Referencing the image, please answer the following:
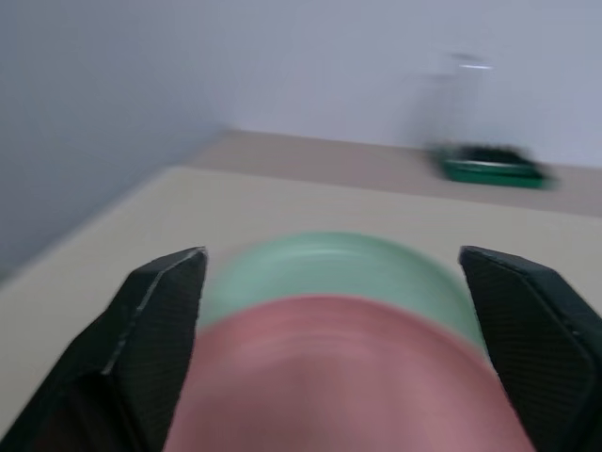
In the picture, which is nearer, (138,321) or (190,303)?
(138,321)

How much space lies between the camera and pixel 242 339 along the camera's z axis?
0.668 ft

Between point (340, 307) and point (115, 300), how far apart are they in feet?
0.539

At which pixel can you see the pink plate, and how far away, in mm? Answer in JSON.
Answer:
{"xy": [349, 366], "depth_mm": 200}

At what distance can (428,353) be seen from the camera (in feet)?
0.634

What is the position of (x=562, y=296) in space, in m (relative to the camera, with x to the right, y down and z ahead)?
(0.047, 0.013, 0.067)

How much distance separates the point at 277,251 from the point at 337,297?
11.8 centimetres

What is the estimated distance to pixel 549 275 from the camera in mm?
73

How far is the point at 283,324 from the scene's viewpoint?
212 mm

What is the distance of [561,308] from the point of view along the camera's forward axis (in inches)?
2.51

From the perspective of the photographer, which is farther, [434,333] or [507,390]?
[434,333]

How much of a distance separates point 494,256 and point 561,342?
2.8cm

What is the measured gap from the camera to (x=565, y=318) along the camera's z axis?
2.44 inches

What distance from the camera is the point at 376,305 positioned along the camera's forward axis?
8.65 inches

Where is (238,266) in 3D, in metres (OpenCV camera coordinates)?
(-0.053, 0.033, 0.313)

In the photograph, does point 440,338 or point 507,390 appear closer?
point 507,390

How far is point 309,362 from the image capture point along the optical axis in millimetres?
204
